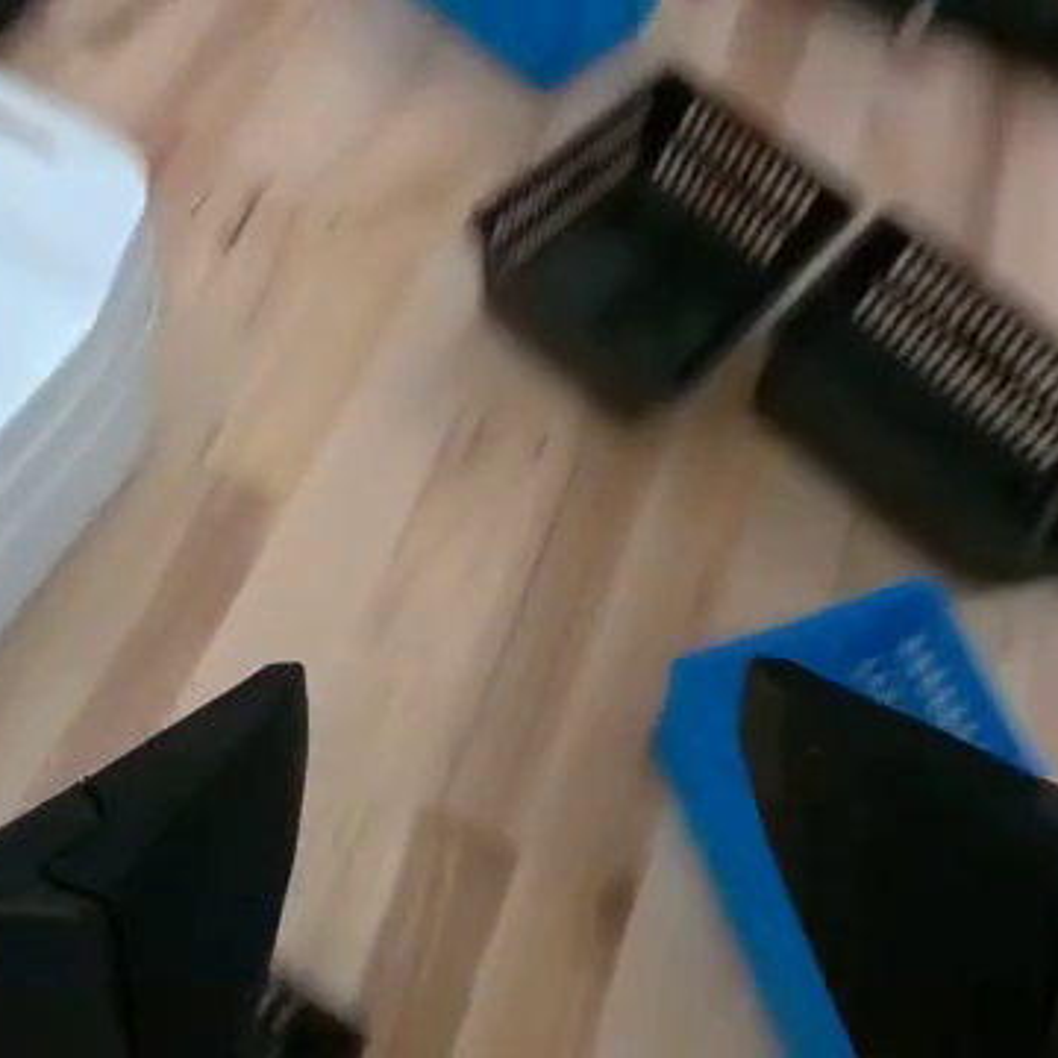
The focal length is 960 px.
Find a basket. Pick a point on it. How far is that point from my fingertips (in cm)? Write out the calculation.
Where the fingertips would meet: at (523, 707), depth: about 11.0 cm
Basket: at (650, 236), depth: about 46.4 cm
Ahead = object depth - fingertip depth = 46.4 - 11.0 = 35.4 cm
Right of the fingertips: about 9.5 cm
Down from the fingertips: about -16.8 cm
Total distance = sqrt(ahead^2 + right^2 + down^2) = sqrt(35.4^2 + 9.5^2 + (-16.8)^2) = 40.3 cm
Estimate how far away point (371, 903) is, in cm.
31.6
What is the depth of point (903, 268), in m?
0.431
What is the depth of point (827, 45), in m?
0.557
